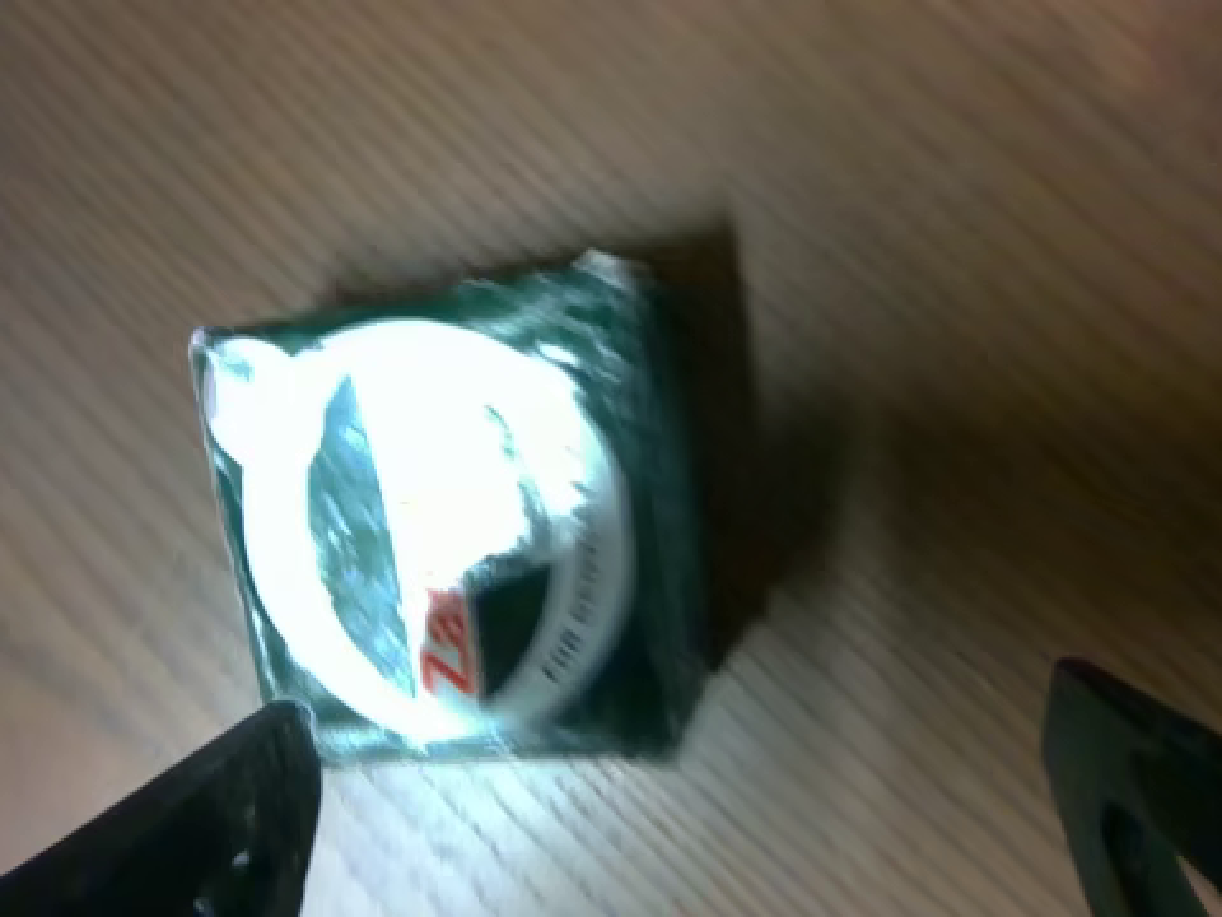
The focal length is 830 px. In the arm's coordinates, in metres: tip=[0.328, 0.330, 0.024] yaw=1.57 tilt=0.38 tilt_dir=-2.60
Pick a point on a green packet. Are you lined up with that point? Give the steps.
Green packet: pixel (444, 431)
Spot straight below the gripper: (670, 720)
Error right in the image ≈ -0.027 m
Error up in the image ≈ 0.036 m
Image right, in the arm's axes = (cos(yaw), sin(yaw)) = (cos(1.57), sin(1.57)) = (0.001, 1.000)
Image up, in the arm's axes = (-sin(yaw), cos(yaw)) = (-1.000, 0.001)
Move = error right × image right + error up × image up = -0.027 × (0.001, 1.000) + 0.036 × (-1.000, 0.001) = (-0.036, -0.027) m
Target = tip + move = (0.328, 0.330) + (-0.036, -0.027) = (0.292, 0.303) m
Distance to move = √((-0.036)² + (-0.027)²) = 0.045 m
Lined up (within 0.02 m)? 0.045 ≥ 0.02, so no
